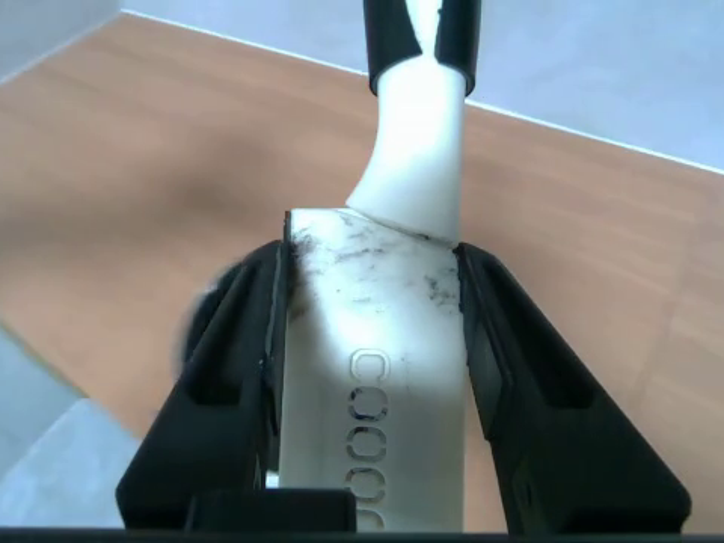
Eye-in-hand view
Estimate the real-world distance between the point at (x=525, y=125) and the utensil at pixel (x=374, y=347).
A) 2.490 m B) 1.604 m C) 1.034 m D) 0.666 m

D

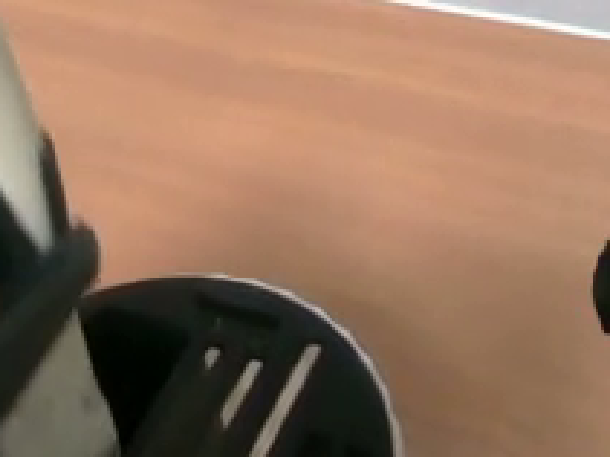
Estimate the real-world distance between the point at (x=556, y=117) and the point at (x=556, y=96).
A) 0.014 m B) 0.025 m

B

